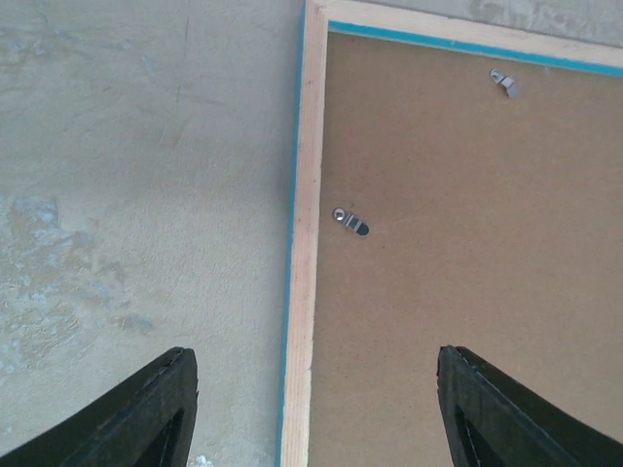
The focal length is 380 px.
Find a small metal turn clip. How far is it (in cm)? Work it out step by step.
Location: (350, 222)
Edges: (334, 210), (368, 232)
Apparent span = √((368 − 334)² + (232 − 210)²) = 40 px
Actual span ≈ 2.5 cm
Depth = focal length × actual span / apparent span = 380 × 2.5 / 40 = 23.8 cm
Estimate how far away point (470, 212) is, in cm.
24.0
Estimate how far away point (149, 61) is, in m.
0.22
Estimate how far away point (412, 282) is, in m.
0.23
